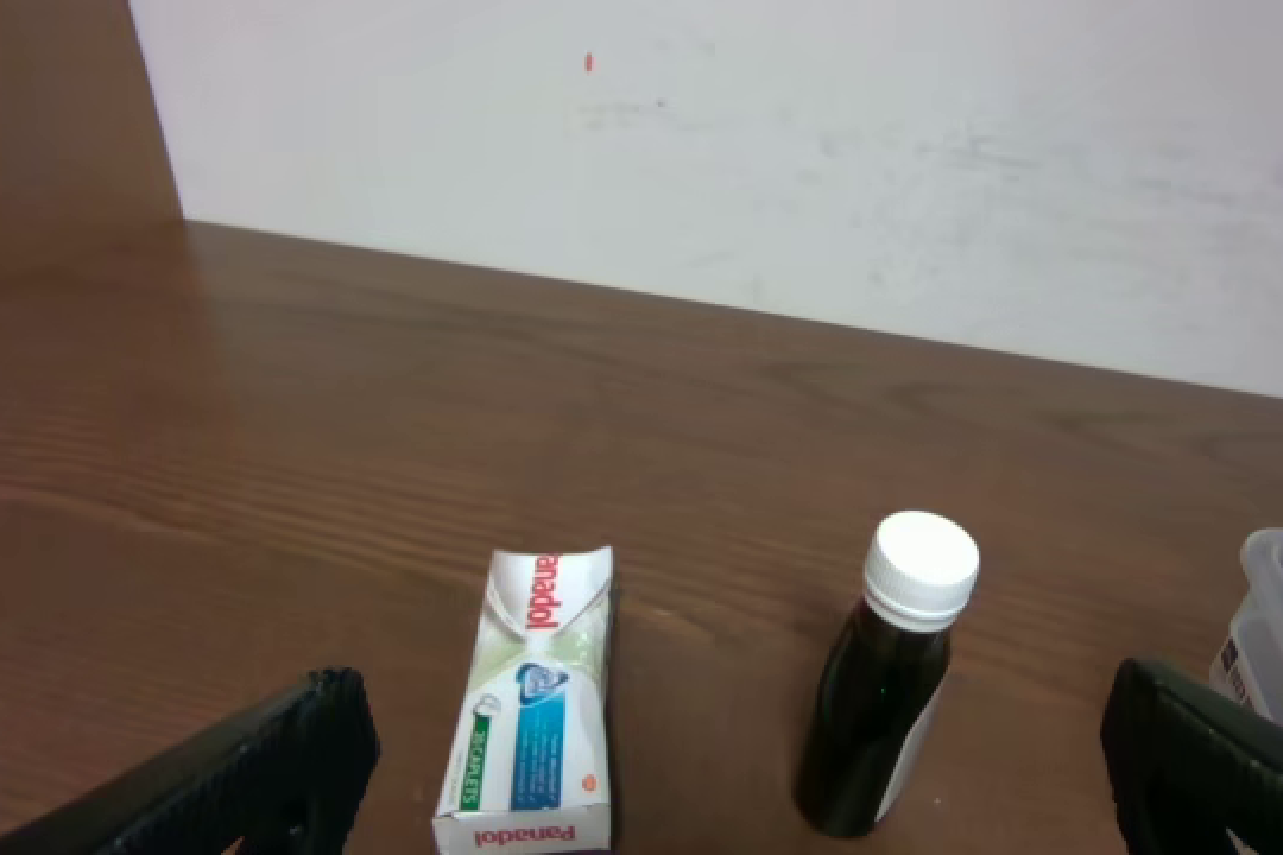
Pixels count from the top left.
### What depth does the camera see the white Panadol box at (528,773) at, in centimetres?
Approximately 23.2 centimetres

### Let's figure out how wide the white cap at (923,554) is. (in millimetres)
Approximately 28 millimetres

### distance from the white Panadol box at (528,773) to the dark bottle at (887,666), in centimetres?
Approximately 11.2 centimetres

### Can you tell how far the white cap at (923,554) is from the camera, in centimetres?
Approximately 21.3 centimetres

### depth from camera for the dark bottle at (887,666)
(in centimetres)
Approximately 22.0 centimetres

